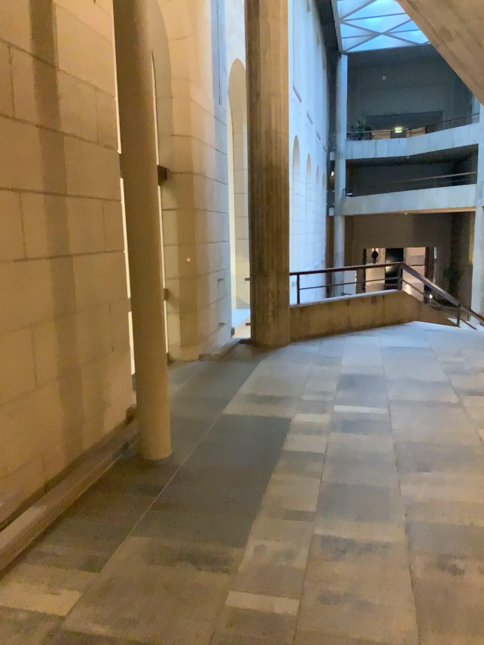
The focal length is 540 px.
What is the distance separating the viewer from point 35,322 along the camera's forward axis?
124 inches

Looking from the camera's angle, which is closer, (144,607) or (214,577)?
(144,607)

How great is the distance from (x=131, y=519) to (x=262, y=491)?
29.7 inches

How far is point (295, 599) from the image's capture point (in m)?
2.19

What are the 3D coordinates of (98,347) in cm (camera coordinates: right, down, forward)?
(-104, 24, 394)

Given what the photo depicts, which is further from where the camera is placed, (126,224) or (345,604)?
(126,224)

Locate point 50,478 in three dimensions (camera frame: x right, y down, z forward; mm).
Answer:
(-1172, 1005, 3309)

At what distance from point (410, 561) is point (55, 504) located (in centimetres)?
182

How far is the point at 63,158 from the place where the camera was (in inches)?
135

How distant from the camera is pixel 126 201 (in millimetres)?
3398

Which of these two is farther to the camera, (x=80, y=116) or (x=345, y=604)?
(x=80, y=116)

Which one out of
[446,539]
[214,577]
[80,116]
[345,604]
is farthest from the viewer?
[80,116]

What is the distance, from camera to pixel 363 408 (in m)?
4.46

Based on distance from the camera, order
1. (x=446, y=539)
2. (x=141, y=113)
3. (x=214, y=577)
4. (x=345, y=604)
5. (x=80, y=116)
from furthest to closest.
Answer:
(x=80, y=116) → (x=141, y=113) → (x=446, y=539) → (x=214, y=577) → (x=345, y=604)

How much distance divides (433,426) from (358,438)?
648 millimetres

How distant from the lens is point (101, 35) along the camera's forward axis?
3.81m

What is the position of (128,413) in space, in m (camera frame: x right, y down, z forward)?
(-0.90, 0.78, 4.31)

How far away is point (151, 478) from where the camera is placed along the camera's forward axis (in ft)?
10.8

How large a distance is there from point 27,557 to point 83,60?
310 cm

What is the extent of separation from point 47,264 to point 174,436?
1542 millimetres

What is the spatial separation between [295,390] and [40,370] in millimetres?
2479

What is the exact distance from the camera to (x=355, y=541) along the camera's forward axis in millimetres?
2584

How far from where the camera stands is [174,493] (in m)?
3.10
